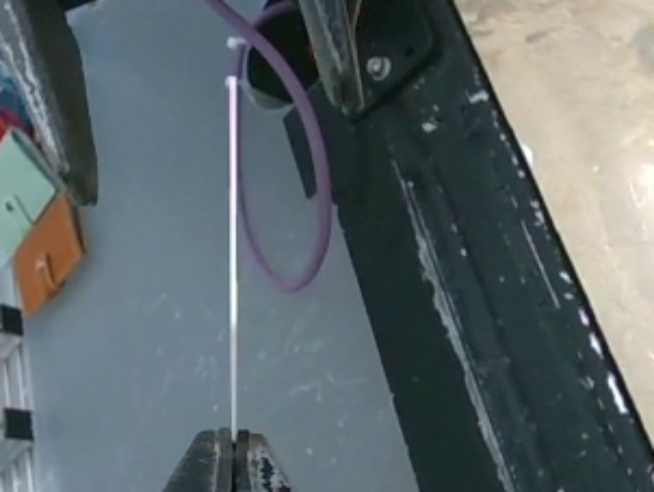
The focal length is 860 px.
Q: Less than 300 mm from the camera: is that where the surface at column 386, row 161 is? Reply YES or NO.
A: NO
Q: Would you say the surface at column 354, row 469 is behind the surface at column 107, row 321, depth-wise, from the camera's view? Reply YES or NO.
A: NO
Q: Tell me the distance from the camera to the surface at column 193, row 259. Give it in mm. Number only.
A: 599
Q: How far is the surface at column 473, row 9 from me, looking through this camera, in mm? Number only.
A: 469
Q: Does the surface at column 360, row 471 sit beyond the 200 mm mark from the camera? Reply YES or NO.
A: YES
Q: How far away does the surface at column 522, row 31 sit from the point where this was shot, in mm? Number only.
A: 442
